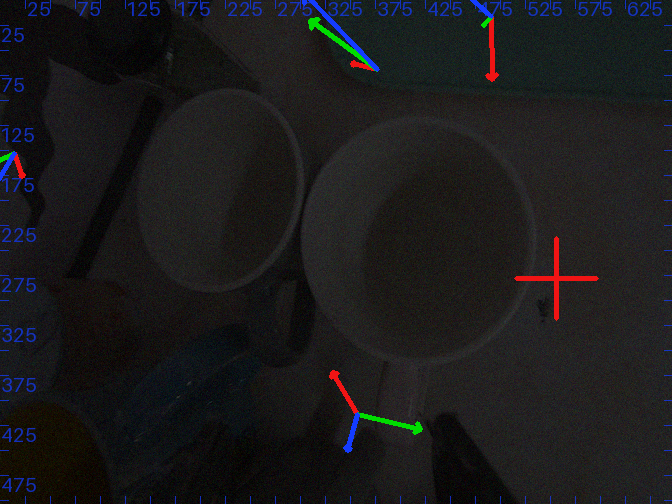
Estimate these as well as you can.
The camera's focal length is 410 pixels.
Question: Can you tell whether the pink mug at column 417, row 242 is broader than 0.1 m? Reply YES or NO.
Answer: NO

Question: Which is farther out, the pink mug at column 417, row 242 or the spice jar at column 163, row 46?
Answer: the pink mug

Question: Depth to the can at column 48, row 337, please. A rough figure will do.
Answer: 0.25 m

